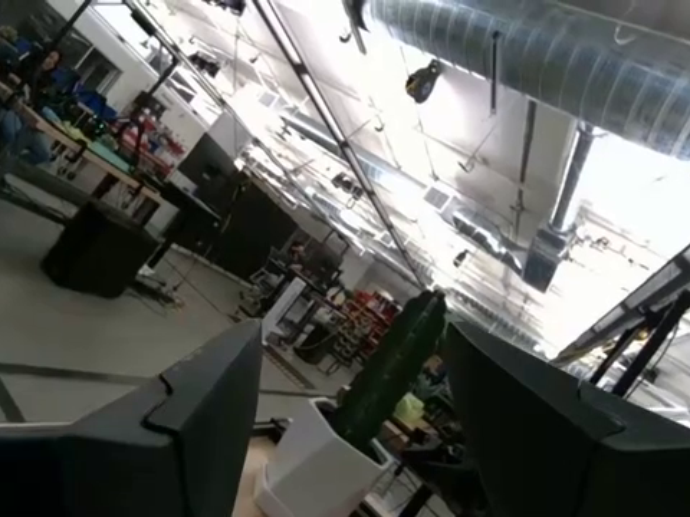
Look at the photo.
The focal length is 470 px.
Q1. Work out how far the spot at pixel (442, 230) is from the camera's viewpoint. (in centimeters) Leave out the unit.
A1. 451.3

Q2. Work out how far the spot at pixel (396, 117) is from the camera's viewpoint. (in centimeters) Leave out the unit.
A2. 385.2

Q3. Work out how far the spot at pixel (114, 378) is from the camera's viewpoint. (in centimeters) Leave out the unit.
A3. 223.8

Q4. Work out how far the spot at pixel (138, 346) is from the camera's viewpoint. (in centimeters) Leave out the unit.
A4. 271.4

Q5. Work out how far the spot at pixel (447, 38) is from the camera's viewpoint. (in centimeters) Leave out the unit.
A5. 233.6

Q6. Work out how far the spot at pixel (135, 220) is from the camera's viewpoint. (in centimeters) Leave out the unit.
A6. 323.3

